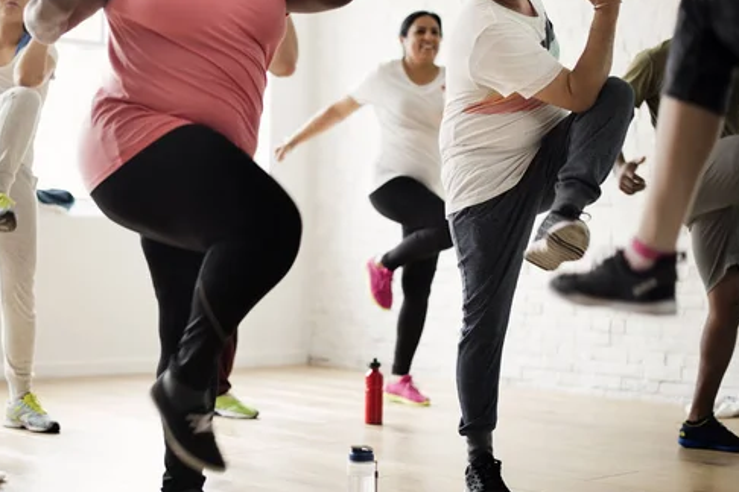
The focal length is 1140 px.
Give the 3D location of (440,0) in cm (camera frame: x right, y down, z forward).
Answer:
(43, -149, 697)

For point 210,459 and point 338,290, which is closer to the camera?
point 210,459

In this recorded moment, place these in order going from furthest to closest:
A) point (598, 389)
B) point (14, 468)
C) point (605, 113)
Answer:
1. point (598, 389)
2. point (14, 468)
3. point (605, 113)

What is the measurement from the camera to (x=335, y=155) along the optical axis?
771cm

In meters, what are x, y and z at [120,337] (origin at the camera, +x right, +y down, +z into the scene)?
(-1.49, 0.55, 6.85)

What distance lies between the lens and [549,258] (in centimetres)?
264

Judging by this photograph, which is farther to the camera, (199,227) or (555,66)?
(555,66)

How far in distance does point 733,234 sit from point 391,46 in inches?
145

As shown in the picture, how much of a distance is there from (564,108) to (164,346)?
113 centimetres

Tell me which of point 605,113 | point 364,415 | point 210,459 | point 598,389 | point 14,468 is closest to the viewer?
point 210,459

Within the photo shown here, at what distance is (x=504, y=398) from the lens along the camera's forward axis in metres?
5.84

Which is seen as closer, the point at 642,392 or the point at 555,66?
the point at 555,66

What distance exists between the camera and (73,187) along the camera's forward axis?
22.9 feet

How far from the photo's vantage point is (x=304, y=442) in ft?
13.9

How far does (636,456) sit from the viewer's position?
13.3ft

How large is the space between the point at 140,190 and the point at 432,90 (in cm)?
336

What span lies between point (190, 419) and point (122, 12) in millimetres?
850

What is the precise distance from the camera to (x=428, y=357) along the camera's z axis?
23.0 ft

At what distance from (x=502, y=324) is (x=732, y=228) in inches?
55.6

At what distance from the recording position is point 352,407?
17.7 feet

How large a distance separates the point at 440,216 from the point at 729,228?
1.41 metres

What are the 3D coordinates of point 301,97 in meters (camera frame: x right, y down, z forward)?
(-0.46, -1.01, 7.81)

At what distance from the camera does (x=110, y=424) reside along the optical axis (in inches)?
182
